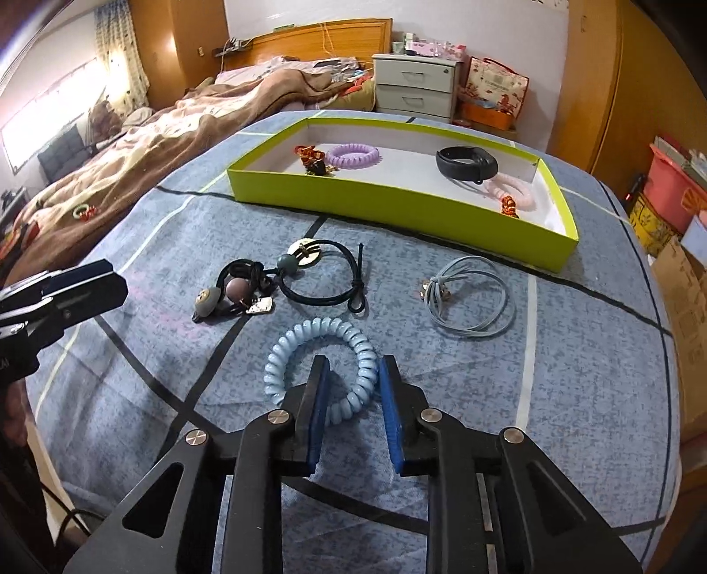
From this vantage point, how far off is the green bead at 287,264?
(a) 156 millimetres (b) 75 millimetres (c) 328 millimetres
a
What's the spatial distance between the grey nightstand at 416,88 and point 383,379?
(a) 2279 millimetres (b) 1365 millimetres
b
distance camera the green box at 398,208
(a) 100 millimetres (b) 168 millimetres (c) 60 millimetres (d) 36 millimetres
b
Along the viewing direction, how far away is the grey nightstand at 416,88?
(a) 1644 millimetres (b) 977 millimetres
b
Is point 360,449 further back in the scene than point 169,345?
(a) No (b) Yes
a
